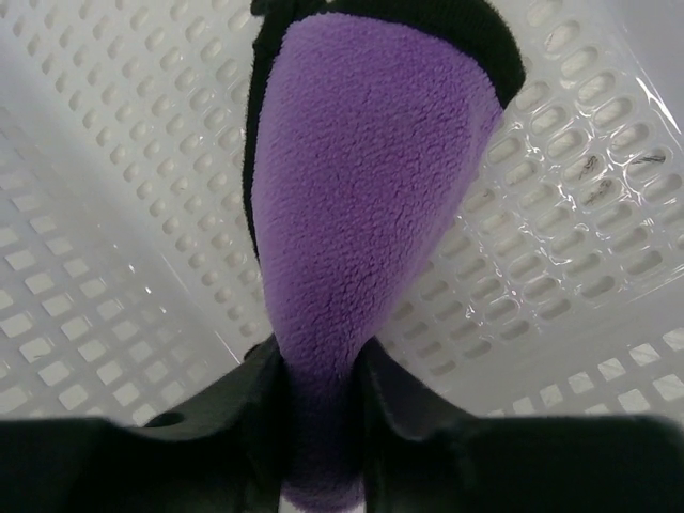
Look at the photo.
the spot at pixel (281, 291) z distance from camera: 4.1 in
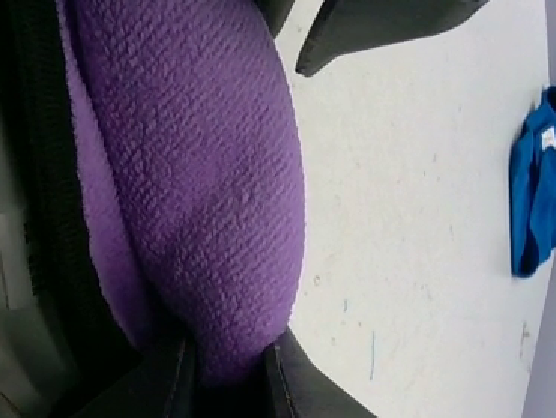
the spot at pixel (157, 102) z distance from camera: 4.5 in
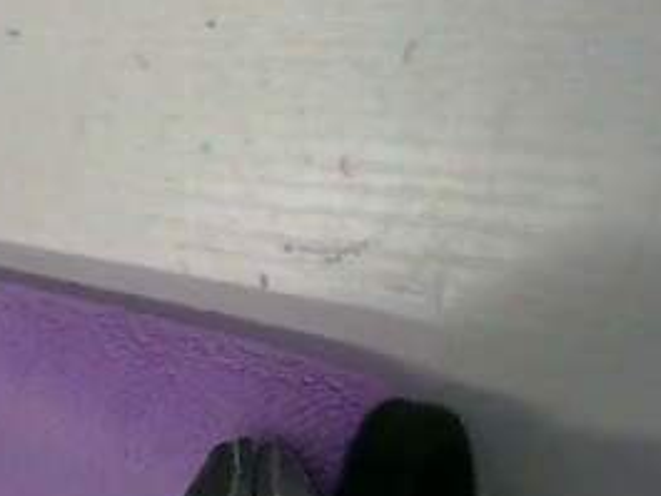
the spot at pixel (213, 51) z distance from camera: 6.2 in
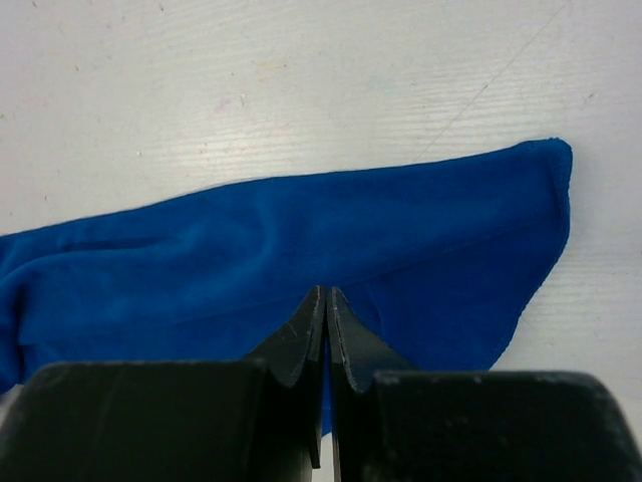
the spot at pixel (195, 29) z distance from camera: 9.5 in
